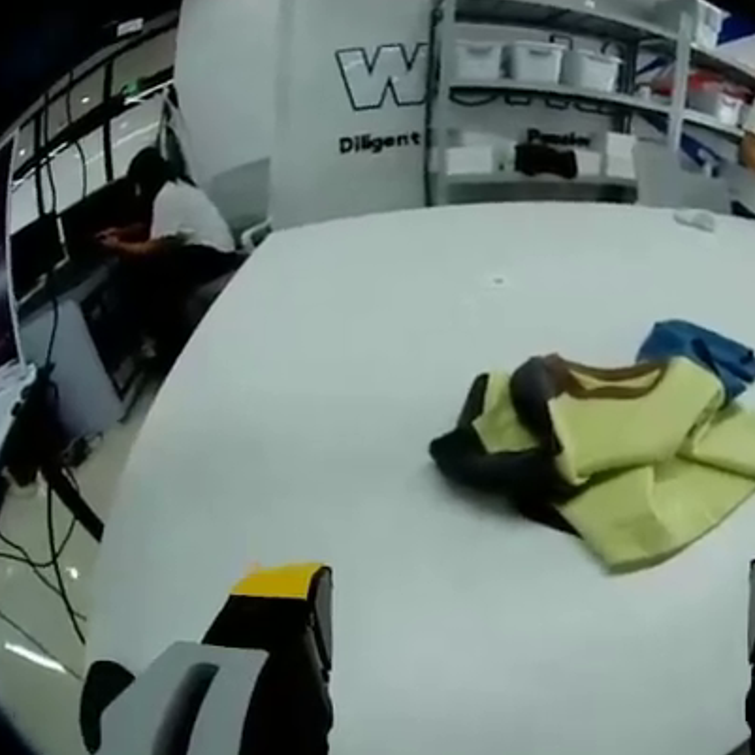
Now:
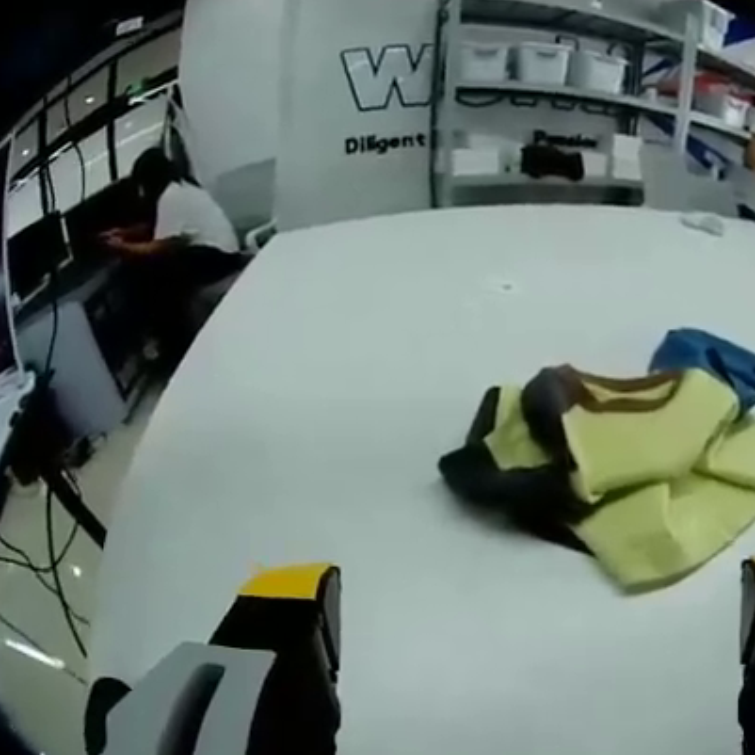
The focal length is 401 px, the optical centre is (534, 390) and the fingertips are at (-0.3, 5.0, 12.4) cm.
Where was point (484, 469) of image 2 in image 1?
[473, 453]
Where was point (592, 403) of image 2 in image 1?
[578, 391]
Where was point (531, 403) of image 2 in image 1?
[519, 390]
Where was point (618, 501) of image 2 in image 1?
[603, 483]
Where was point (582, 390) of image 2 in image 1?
[569, 379]
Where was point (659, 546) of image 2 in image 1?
[645, 527]
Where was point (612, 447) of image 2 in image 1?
[598, 432]
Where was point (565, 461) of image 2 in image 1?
[551, 444]
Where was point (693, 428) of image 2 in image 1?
[678, 414]
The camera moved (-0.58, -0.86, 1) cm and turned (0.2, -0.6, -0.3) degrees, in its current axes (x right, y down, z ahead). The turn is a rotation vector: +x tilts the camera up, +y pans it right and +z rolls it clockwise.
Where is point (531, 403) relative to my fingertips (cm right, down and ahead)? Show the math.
In image 1: (519, 390)
Lens distortion: small
With the camera's turn undone = (519, 390) rotated by (-0.2, 0.6, 0.3) degrees = (523, 391)
Disparity in y = 391 − 403 = -12 px
Pixels from centre = 391 − 390 = 1 px
Depth = (focal length × move down − pixels from centre × move ahead) / disparity = (401 × (-0.86) − 1 × 1) / (-12) = (-344.86 − 1) / (-12) = -345.86 / (-12) = 28.8 cm
Right of the camera = (x − centre x) × depth / focal length = (531 − 534) × 28.8 / 401 = -0.2 cm
Down from the camera = (y − centre y) × depth / focal length = (403 − 390) × 28.8 / 401 = 0.9 cm
From the fingertips = (right, down, depth) − fingertips = (-0.2, 0.9, 28.8) − (-0.3, 5.0, 12.4) = (0.1, -4.1, 16.4) cm
Between the fingers? no
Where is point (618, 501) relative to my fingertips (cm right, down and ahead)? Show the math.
In image 1: (603, 483)
Lens distortion: too large to triangulate
Depth by eye ≈ 26.4 cm
Right of the camera ≈ 5.8 cm
Down from the camera ≈ 7.7 cm
From the fingertips = (right, down, depth) − fingertips = (5.8, 7.7, 26.4) − (-0.3, 5.0, 12.4) = (6.1, 2.7, 14.0) cm
Between the fingers? no
